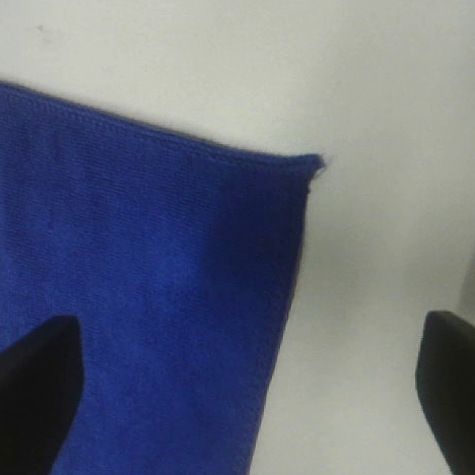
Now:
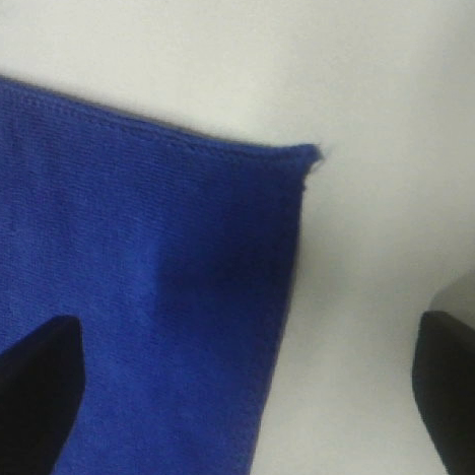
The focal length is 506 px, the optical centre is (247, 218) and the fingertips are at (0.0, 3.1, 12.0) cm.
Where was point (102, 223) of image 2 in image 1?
[131, 222]
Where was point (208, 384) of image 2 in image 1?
[221, 361]
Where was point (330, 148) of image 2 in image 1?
[332, 158]
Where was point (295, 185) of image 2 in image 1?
[301, 188]
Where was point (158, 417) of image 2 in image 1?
[176, 393]
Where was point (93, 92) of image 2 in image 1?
[129, 110]
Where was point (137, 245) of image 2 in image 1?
[162, 240]
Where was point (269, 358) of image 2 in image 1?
[275, 338]
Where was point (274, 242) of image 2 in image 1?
[282, 237]
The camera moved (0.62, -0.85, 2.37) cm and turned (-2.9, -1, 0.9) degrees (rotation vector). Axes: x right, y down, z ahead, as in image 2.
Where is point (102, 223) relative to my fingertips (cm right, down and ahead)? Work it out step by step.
Same point in image 1: (131, 222)
Lens distortion: small
Corrected for the turn = (131, 222) rotated by (2.9, 1, -0.9) degrees = (140, 198)
Parallax in x = 140 - 102 = 38 px
Pixels from centre = 140 - 247 = -107 px
Depth = (focal length * move right - pixels from centre * move ahead) / parallax = (506 * 0.62 - (-107) * 2.37) / 38 = (313.72 - (-253.59)) / 38 = 567.31 / 38 = 14.9 cm
Right of the camera = (x - centre x) * depth / focal length = (102 - 247) * 14.9 / 506 = -4.3 cm
Down from the camera = (y - centre y) * depth / focal length = (223 - 218) * 14.9 / 506 = 0.1 cm
Offset = (right, down, depth) - fingertips = (-4.3, 0.1, 14.9) - (0.0, 3.1, 12.0) = (-4.3, -3.0, 2.9) cm
Would the fingertips close on that exact spot? no
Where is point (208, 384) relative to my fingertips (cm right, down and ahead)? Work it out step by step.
Same point in image 1: (221, 361)
Lens distortion: small
Corrected for the turn = (221, 361) rotated by (2.9, 1, -0.9) degrees = (232, 334)
Parallax in y = 334 - 384 = -50 px
Pixels from centre = 334 - 218 = 116 px
Depth = (focal length * move down - pixels from centre * move ahead) / parallax = (506 * (-0.85) - 116 * 2.37) / (-50) = (-430.1 - 274.92) / (-50) = -705.02 / (-50) = 14.1 cm
Right of the camera = (x - centre x) * depth / focal length = (208 - 247) * 14.1 / 506 = -1.1 cm
Down from the camera = (y - centre y) * depth / focal length = (384 - 218) * 14.1 / 506 = 4.6 cm
Offset = (right, down, depth) - fingertips = (-1.1, 4.6, 14.1) - (0.0, 3.1, 12.0) = (-1.1, 1.5, 2.1) cm
Would the fingertips close on that exact spot? no
